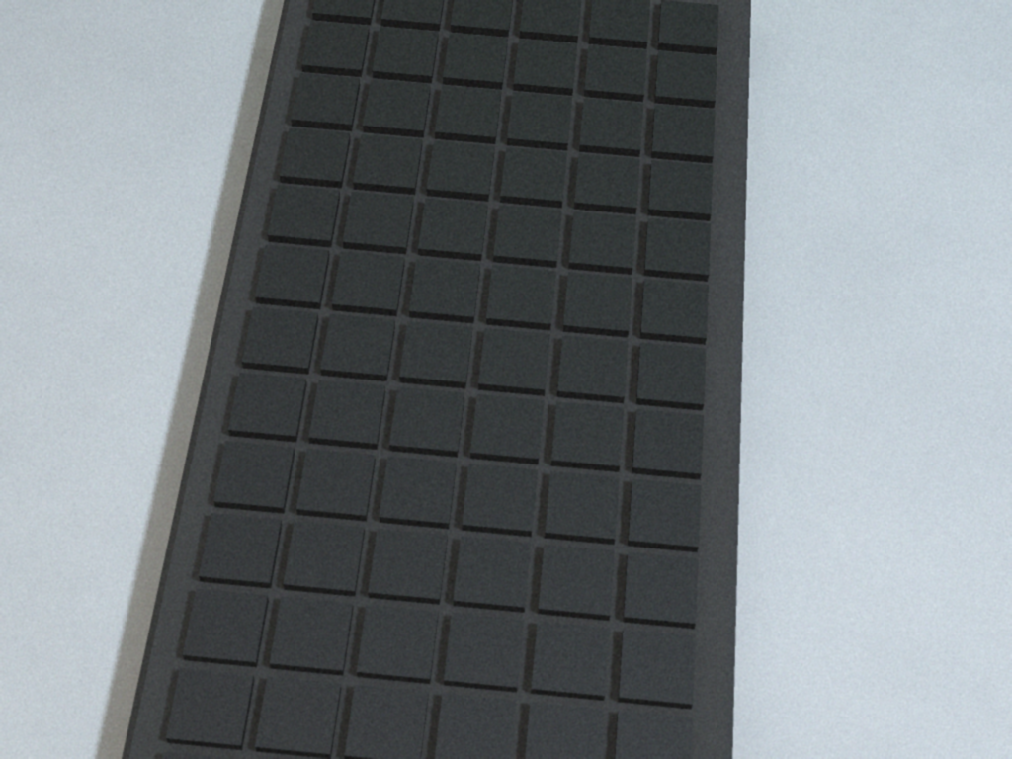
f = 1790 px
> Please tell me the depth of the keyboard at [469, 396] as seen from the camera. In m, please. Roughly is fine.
0.43 m
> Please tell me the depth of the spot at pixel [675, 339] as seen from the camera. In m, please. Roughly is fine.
0.44 m
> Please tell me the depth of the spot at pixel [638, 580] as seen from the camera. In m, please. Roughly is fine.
0.40 m
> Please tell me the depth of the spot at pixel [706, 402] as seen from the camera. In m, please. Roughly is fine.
0.43 m
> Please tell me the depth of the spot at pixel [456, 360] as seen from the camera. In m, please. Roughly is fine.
0.43 m
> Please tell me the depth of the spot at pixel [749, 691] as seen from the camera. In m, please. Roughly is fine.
0.40 m
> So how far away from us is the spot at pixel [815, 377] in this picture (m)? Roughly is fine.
0.45 m
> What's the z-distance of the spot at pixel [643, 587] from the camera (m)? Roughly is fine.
0.40 m
